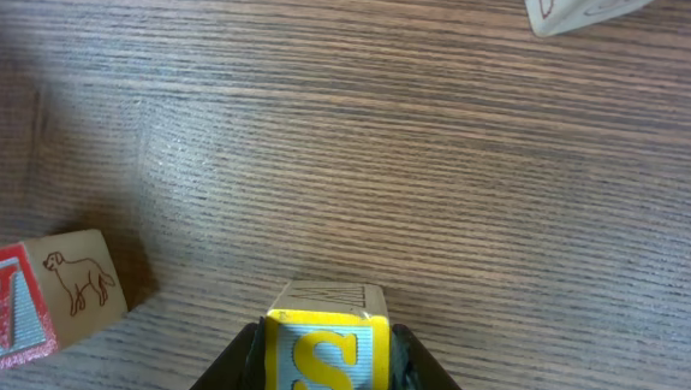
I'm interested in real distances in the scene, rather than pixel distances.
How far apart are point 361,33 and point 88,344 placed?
0.13m

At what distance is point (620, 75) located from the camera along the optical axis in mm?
119

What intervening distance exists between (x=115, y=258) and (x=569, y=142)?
0.480 feet

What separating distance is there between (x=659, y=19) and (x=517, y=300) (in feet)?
0.30

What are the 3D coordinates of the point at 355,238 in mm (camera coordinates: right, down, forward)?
(3, 14, 121)

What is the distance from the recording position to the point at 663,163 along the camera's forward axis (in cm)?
11.9

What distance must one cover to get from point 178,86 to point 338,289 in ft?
0.27

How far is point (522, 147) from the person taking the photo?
0.12 meters

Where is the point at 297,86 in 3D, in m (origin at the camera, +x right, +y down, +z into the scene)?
(-0.015, -0.034, 0.121)

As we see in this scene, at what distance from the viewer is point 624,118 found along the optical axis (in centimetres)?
11.9

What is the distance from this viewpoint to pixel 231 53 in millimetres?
121

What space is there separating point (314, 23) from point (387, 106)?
0.03 meters

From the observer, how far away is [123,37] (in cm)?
12.2

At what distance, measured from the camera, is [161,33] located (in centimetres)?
12.2

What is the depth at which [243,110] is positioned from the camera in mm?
122

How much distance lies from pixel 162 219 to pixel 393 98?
8.2cm

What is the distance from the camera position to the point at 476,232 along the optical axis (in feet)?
0.40

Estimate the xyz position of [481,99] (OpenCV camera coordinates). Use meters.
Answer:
(0.041, -0.029, 0.120)
